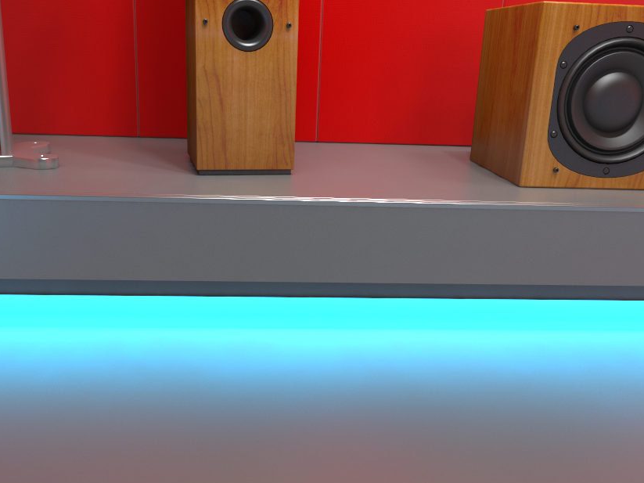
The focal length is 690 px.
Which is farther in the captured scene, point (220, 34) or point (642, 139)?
point (642, 139)

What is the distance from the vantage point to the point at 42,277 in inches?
47.9

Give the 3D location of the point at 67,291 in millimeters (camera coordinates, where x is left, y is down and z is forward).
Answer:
(530, 104, 1434)

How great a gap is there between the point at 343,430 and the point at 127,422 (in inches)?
11.9

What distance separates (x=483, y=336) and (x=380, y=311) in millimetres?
213

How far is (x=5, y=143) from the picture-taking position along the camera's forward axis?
1.43 meters

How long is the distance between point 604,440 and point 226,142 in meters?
0.88

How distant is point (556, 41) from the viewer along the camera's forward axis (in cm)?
137

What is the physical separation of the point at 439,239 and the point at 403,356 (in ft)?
0.73

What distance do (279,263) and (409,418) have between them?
0.39m

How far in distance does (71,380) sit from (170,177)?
1.57ft

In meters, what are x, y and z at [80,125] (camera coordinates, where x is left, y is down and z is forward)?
(0.67, -0.32, 1.92)

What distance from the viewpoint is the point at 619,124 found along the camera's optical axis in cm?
142

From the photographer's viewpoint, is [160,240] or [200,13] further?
[200,13]

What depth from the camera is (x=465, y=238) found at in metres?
1.27

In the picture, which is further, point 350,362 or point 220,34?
point 220,34

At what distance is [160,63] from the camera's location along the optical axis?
6.21ft

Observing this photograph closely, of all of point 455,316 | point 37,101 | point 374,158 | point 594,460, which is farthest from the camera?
point 37,101

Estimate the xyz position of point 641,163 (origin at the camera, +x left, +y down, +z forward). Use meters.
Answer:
(-0.66, -0.16, 1.45)

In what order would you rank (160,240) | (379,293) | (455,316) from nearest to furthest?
(160,240) < (455,316) < (379,293)

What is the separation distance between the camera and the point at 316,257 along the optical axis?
125 cm

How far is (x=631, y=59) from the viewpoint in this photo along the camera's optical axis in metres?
1.39

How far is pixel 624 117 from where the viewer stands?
4.65 ft
